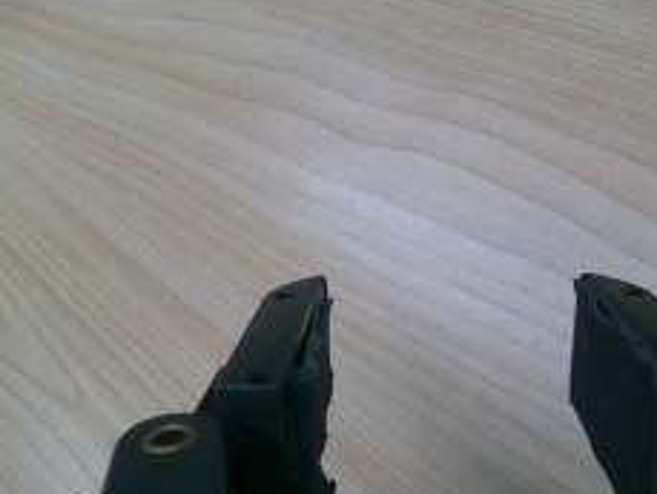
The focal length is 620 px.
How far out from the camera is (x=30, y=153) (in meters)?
0.232

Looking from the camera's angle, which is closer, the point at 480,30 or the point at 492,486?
the point at 492,486

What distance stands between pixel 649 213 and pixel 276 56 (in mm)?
136

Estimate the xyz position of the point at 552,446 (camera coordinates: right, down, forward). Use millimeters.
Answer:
(50, 44, 131)

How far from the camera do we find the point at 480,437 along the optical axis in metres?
0.137

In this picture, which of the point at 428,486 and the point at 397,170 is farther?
the point at 397,170

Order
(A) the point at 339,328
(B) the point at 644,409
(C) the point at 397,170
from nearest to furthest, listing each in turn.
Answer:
(B) the point at 644,409
(A) the point at 339,328
(C) the point at 397,170

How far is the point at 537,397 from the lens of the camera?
0.138 m

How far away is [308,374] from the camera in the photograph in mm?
79

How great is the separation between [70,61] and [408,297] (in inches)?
6.82

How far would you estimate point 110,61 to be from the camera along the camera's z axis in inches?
9.77

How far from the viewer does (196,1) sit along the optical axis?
255 mm

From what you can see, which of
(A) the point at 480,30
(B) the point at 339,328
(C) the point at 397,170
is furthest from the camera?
(A) the point at 480,30

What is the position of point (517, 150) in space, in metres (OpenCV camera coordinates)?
(0.055, -0.028, 0.176)

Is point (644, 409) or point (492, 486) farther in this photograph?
point (492, 486)

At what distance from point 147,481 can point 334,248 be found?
11.7cm

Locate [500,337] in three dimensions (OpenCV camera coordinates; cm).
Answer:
(4.2, 2.2, 14.8)

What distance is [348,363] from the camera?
6.13 inches

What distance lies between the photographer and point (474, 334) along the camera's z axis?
150 mm

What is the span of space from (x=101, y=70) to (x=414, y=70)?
0.394ft

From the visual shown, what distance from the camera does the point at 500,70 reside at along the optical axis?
194 millimetres

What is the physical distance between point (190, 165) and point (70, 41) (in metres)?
0.097

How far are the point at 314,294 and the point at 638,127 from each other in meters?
0.122
